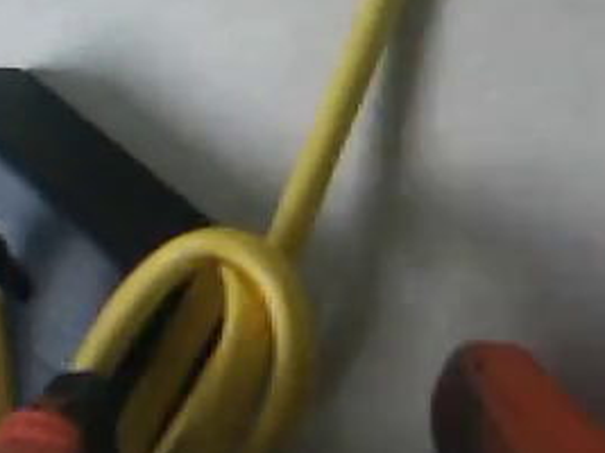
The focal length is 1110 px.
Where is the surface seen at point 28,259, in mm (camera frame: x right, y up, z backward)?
(-36, -4, -145)

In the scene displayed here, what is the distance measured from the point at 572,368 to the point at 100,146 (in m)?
0.073

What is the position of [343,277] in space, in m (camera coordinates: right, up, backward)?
(0.006, -0.007, -0.153)

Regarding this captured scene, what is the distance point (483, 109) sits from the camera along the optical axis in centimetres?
14.0

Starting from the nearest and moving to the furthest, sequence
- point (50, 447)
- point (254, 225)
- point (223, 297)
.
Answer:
point (50, 447), point (223, 297), point (254, 225)

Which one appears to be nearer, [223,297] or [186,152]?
[223,297]

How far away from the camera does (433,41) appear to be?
14.3 cm

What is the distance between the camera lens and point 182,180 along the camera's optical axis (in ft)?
0.537

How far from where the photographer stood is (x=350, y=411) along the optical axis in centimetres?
15.4

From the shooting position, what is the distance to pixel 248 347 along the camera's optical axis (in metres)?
0.127

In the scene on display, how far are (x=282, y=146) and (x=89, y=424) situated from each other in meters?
0.061

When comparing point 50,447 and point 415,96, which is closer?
point 50,447

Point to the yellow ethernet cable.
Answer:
(363, 60)

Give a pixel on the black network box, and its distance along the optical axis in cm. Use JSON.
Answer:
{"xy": [19, 168], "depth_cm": 14.6}

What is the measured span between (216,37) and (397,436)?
61mm

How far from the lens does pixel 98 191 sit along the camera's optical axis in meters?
0.150

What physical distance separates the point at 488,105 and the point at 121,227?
4.9cm

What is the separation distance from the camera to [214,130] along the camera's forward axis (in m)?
0.160

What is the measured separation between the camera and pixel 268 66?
15.5cm
